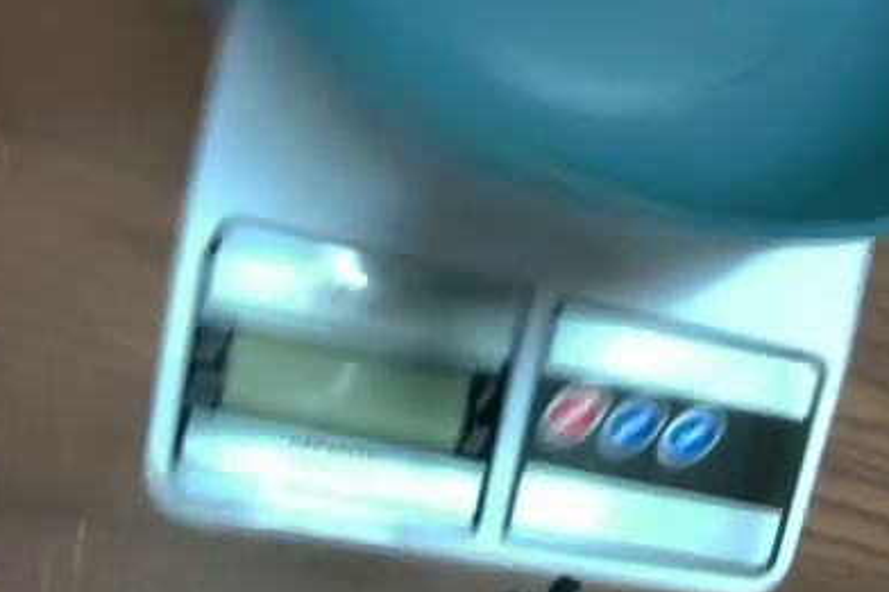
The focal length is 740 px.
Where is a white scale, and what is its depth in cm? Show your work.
Position in the image: (486, 382)
Edges: (177, 247), (837, 394)
Size in pixels = sqrt((837 - 177)^2 + (394 - 247)^2) = 676 px
True size ≈ 15.2 cm
Depth = focal length * true size / size in pixels = 740 * 15.2 / 676 = 16.6 cm
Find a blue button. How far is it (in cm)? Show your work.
Position in the image: (692, 436)
Edges: (667, 466), (712, 412)
Size in pixels = sqrt((712 - 667)^2 + (466 - 412)^2) = 70 px
True size ≈ 1.7 cm
Depth = focal length * true size / size in pixels = 740 * 1.7 / 70 = 18.0 cm
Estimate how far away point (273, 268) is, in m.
0.16
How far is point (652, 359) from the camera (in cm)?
17.0
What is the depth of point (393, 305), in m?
0.16
